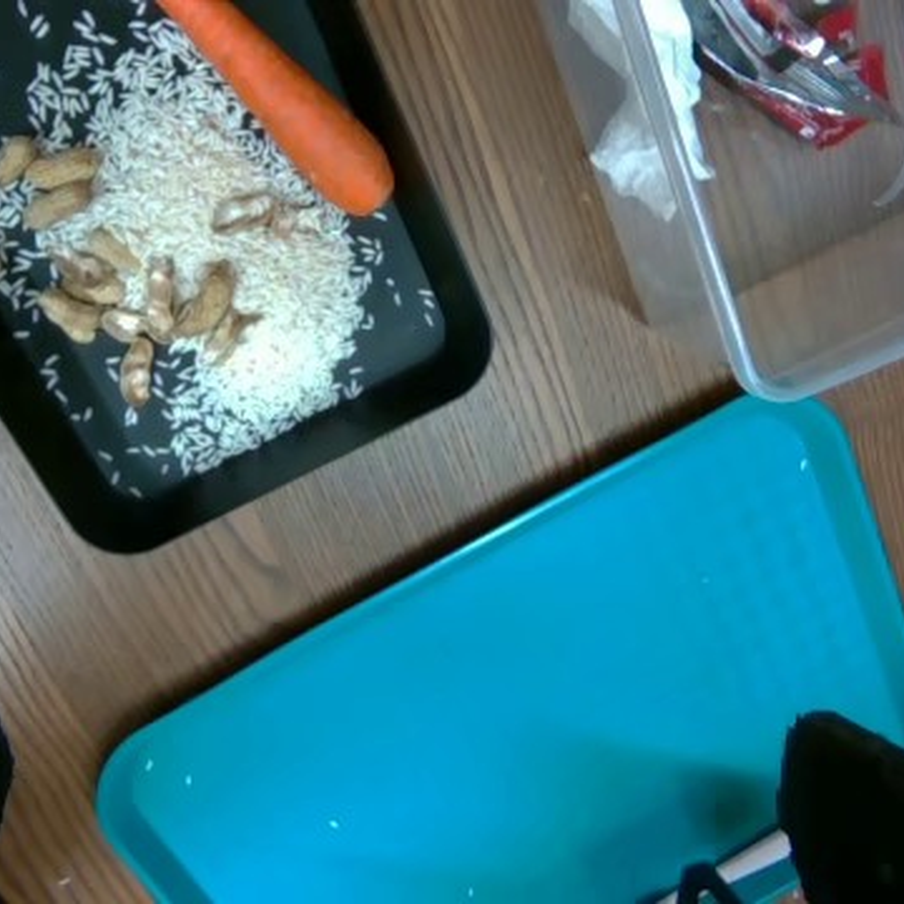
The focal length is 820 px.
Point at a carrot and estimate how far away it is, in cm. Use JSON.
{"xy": [325, 139], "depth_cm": 31.0}
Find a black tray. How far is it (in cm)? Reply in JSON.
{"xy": [129, 503], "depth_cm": 35.9}
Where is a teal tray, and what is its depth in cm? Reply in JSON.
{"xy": [503, 742], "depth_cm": 43.2}
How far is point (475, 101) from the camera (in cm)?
33.9
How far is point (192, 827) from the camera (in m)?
0.414
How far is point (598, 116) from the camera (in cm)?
34.0
